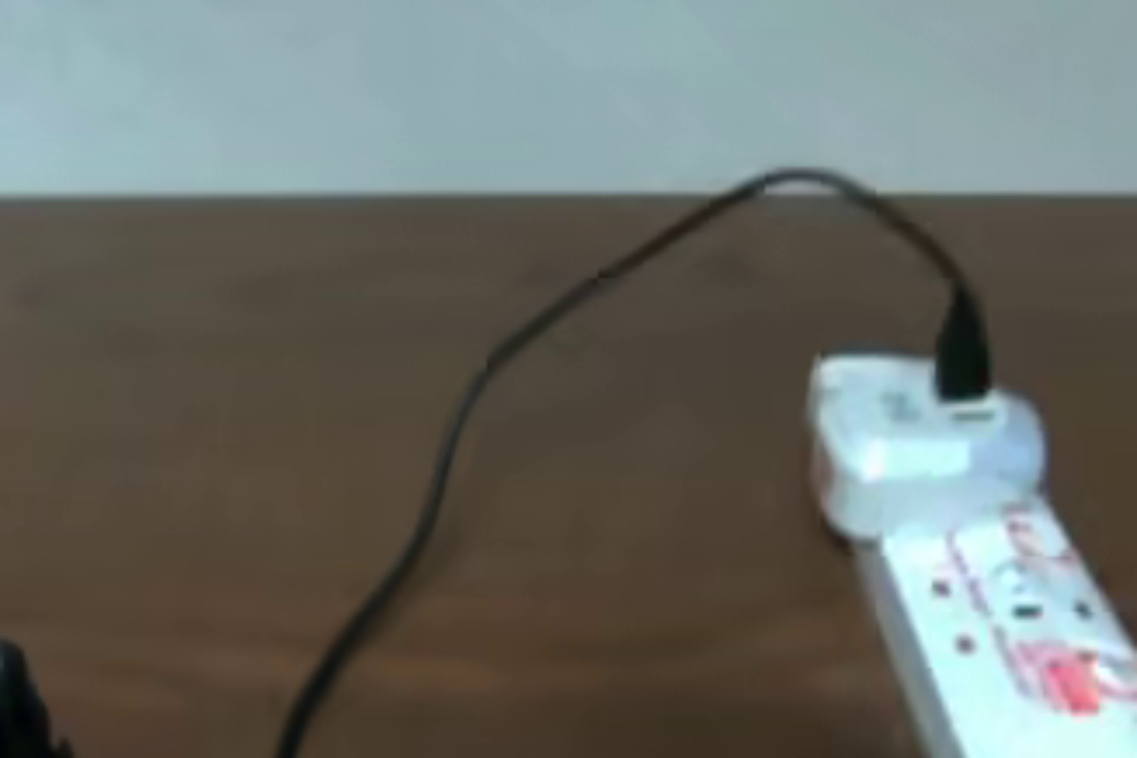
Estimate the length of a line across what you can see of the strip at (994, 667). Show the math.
Actual span ≈ 6.4 cm
Edges: (910, 702), (1116, 619)
Apparent span = √((1116 - 910)² + (702 - 619)²) = 222 px
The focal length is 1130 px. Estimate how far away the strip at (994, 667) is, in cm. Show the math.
Depth = focal length · actual span / apparent span = 1130 · 6.4 / 222 = 32.6 cm
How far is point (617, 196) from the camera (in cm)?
62.0
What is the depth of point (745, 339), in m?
0.495
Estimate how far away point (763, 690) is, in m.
0.329
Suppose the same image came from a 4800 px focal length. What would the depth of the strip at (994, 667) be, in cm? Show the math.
Depth = focal length · actual span / apparent span = 4800 · 6.4 / 222 = 138.4 cm
